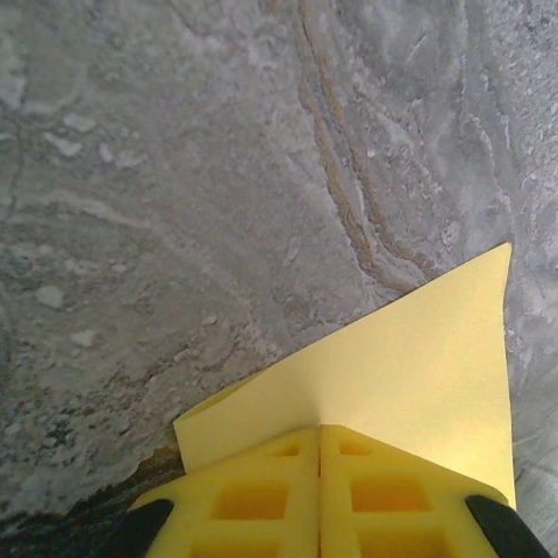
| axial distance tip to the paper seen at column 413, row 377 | 2 cm |
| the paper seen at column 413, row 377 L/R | right |
